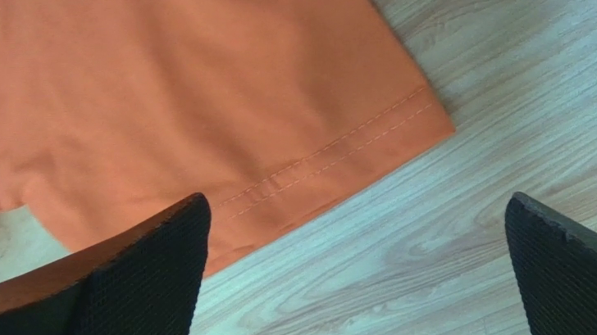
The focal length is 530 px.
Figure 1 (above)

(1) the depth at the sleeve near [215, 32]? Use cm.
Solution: ~18.5 cm
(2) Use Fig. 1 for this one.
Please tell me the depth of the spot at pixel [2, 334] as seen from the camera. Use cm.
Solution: ~7.0 cm
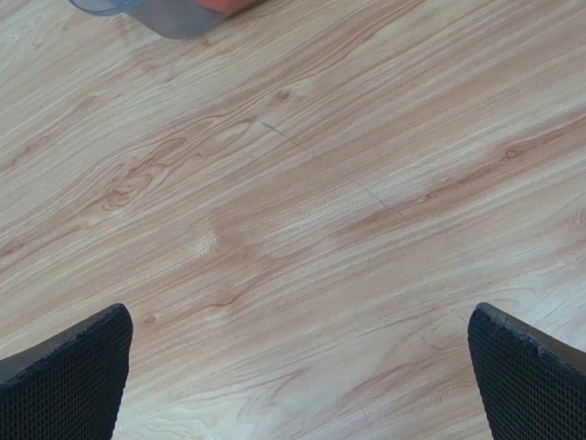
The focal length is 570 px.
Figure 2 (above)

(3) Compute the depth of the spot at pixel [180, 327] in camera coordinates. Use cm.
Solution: ~38.6 cm
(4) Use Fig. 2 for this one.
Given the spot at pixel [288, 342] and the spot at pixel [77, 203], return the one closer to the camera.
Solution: the spot at pixel [288, 342]
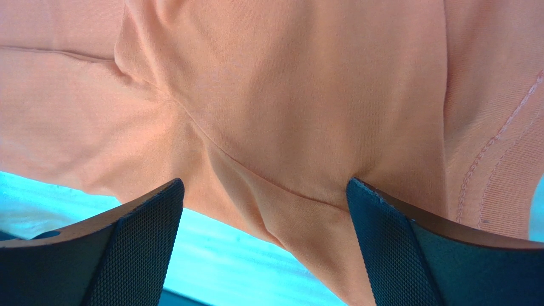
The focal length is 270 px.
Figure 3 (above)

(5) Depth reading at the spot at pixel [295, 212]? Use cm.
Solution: ~16.2 cm
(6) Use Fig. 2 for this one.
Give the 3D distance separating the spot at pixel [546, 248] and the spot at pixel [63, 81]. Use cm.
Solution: ~39.5 cm
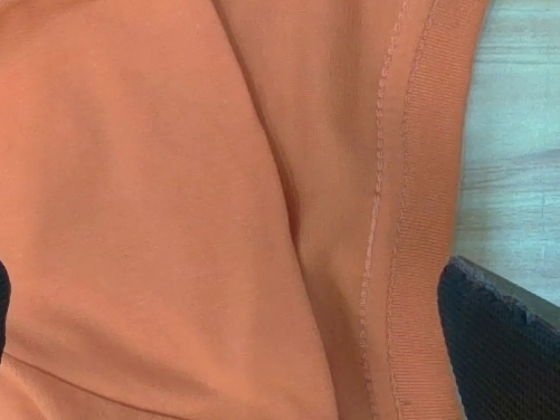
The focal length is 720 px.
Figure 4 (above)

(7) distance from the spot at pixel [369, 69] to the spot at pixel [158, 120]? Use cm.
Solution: ~7.3 cm
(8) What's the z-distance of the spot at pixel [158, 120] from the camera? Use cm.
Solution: ~24.5 cm
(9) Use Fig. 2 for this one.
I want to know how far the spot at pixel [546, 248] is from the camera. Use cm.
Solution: ~31.7 cm
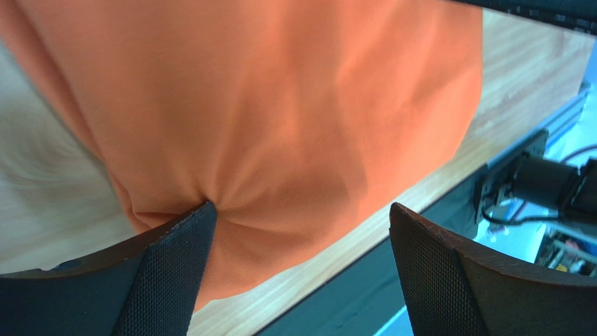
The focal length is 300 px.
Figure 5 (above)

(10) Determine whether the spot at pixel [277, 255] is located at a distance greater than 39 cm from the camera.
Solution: no
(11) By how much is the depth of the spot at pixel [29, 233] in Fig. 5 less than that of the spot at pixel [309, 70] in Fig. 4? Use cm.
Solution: 12.2 cm
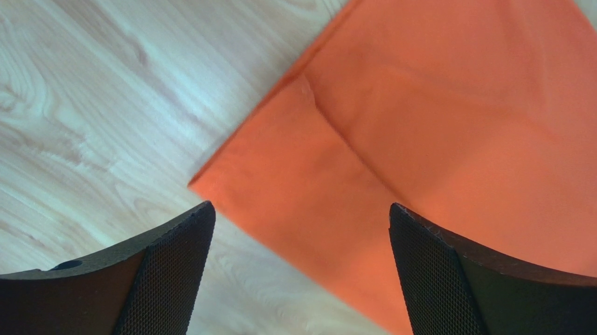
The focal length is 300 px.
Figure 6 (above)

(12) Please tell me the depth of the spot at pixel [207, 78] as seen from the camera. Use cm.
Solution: ~22.7 cm
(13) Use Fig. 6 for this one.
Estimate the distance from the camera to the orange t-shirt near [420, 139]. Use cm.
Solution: ~26.4 cm
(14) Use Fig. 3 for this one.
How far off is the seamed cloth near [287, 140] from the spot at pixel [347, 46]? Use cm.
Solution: ~5.6 cm
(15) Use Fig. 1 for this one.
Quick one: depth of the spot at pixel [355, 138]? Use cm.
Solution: ~18.8 cm
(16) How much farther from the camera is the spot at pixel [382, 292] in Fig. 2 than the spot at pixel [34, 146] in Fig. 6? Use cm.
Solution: 11.9 cm
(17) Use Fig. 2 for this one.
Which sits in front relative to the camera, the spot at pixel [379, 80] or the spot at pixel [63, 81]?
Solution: the spot at pixel [379, 80]
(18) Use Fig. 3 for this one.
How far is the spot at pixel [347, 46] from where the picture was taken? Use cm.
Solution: ~13.0 cm
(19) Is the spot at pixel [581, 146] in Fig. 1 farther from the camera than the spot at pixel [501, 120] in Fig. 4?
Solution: no
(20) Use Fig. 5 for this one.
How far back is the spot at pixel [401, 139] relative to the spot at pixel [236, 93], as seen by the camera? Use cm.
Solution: ~6.9 cm
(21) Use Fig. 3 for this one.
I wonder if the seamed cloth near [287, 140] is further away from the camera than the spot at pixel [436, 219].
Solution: yes
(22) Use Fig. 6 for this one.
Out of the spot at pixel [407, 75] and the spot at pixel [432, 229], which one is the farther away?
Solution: the spot at pixel [407, 75]
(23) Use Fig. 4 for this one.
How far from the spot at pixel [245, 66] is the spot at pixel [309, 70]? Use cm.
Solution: ~2.1 cm
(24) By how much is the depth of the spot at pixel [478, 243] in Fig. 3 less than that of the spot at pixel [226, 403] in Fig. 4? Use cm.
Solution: 18.5 cm
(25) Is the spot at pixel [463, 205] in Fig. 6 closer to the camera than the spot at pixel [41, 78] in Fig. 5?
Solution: no
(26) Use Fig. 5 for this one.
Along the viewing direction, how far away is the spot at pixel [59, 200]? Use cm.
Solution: ~11.7 cm
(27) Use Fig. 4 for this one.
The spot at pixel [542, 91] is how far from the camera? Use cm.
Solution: ~22.7 cm
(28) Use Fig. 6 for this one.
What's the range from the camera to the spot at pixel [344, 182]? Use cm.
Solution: ~26.6 cm
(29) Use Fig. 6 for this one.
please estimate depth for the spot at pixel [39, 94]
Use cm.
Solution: ~21.5 cm
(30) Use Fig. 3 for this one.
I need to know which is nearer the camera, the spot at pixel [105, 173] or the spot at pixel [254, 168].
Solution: the spot at pixel [254, 168]
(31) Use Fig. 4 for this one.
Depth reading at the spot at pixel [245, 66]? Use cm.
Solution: ~24.0 cm
